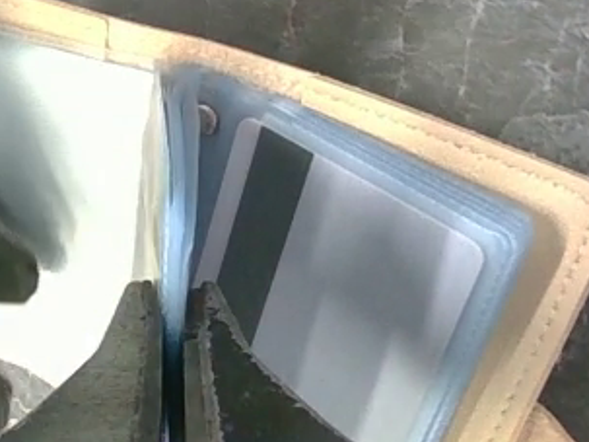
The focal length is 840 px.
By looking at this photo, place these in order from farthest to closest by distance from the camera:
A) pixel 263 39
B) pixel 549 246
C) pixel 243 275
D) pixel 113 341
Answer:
pixel 263 39
pixel 243 275
pixel 549 246
pixel 113 341

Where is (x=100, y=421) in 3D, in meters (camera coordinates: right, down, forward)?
(-0.020, 0.020, 0.084)

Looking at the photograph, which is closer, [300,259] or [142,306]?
[142,306]

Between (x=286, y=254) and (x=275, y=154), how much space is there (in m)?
0.019

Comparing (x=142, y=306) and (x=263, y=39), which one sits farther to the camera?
(x=263, y=39)

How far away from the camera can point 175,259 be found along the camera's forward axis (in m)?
0.133

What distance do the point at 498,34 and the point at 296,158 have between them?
5.1cm

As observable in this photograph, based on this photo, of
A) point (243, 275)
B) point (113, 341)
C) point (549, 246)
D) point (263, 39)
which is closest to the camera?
point (113, 341)

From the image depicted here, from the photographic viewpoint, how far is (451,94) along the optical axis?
7.00 inches

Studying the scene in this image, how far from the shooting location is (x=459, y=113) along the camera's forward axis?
0.177 metres

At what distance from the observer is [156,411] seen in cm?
8.9

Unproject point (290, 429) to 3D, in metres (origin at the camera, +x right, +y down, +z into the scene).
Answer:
(-0.001, 0.021, 0.085)

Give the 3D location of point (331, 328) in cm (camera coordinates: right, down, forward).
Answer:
(0.6, 2.0, 16.2)

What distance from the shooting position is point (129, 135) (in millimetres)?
174

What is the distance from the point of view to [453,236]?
0.147 m

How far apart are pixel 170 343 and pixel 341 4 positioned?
0.106m

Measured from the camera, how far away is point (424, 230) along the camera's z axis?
0.491 ft

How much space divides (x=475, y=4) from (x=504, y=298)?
0.213 ft

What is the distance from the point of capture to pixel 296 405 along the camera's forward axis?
9.2cm

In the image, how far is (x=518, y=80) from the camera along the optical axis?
0.172m

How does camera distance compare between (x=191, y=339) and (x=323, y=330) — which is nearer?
(x=191, y=339)

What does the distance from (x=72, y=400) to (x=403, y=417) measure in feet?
0.277
